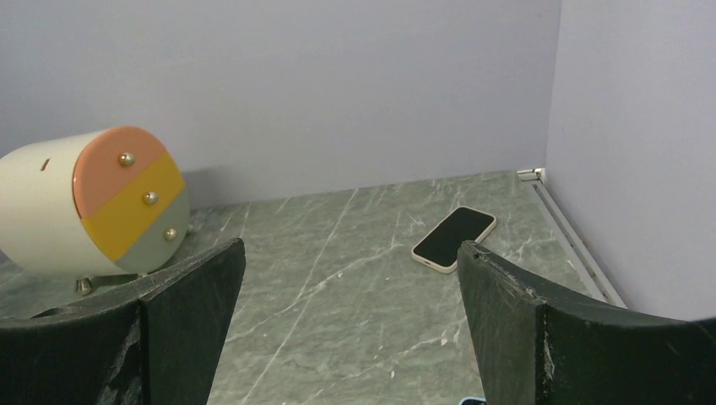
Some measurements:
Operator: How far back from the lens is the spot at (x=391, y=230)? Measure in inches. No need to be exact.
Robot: roughly 26 in
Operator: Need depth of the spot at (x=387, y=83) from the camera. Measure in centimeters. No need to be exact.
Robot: roughly 67 cm
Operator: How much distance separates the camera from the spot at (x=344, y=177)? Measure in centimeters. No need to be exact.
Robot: roughly 78 cm
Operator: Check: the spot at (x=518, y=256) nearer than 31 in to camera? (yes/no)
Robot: yes
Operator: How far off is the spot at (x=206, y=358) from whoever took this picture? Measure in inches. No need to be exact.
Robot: roughly 4 in
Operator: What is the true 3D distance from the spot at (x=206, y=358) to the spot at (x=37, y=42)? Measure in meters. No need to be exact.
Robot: roughly 0.84 m
